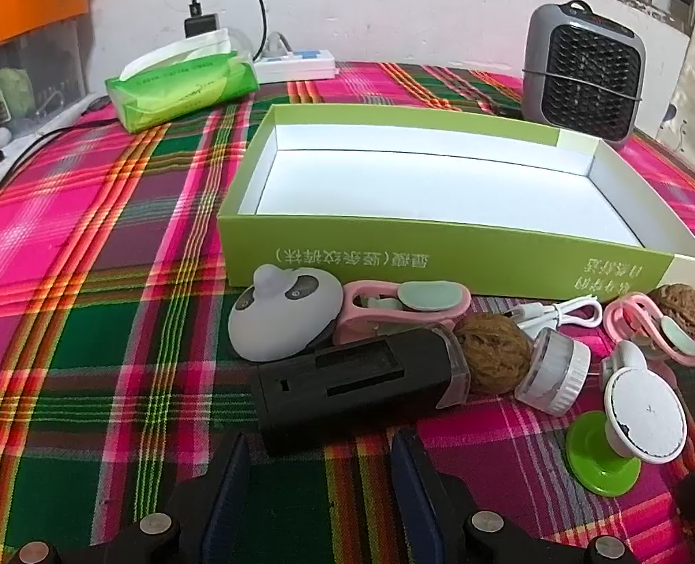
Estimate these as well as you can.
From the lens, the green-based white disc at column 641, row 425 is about 9.5 cm away.
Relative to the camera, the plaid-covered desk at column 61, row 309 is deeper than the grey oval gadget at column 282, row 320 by 2.7 cm.
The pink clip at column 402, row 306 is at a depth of 14.3 cm.
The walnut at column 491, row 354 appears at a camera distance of 12.9 cm.
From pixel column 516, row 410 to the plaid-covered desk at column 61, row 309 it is 20.1 cm.
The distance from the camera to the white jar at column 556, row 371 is 12.1 cm.
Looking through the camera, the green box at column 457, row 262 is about 16.3 cm away.
